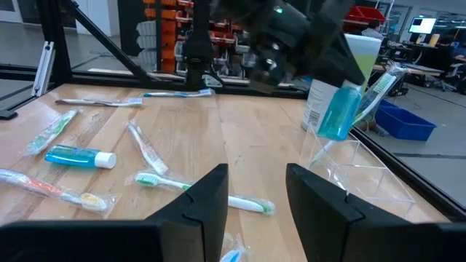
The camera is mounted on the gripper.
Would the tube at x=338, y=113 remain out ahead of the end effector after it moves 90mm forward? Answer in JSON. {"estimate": true}
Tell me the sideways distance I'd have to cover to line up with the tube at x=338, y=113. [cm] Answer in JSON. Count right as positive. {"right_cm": 12.4}
